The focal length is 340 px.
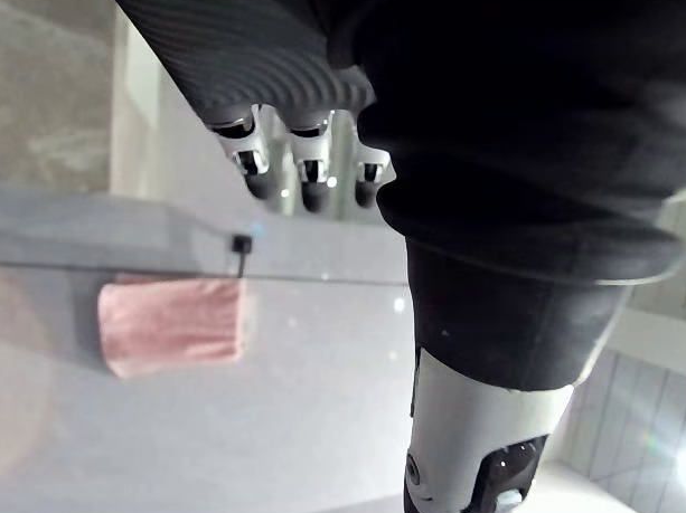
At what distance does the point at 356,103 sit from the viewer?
9.1 cm

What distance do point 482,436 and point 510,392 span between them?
1.1 cm

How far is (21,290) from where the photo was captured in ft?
2.693

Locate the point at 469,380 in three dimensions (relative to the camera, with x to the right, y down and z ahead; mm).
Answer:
(26, 26, 68)

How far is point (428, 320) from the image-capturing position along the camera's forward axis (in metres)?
0.074

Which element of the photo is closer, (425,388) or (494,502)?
(425,388)

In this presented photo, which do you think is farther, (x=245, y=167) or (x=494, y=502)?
(x=245, y=167)

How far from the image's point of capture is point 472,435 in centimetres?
7.0

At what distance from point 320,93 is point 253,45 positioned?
1.9 centimetres

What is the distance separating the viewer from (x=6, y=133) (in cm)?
46.5

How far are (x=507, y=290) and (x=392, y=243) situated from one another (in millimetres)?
1179

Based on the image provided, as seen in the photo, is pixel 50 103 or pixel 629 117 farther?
pixel 50 103

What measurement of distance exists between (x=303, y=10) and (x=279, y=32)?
10 millimetres

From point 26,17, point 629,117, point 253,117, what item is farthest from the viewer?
point 26,17

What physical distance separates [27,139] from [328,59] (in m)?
0.600

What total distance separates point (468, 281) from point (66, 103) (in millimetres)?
631

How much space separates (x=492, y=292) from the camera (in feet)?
0.201

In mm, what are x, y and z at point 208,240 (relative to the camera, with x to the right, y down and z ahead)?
(-386, -43, 983)

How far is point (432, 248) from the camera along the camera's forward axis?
0.066 meters

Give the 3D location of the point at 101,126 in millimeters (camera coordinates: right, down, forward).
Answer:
(-352, -188, 509)

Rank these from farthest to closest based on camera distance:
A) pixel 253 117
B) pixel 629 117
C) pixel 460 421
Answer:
pixel 253 117, pixel 460 421, pixel 629 117

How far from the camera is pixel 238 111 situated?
0.465 ft

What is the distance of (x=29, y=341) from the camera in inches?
33.02
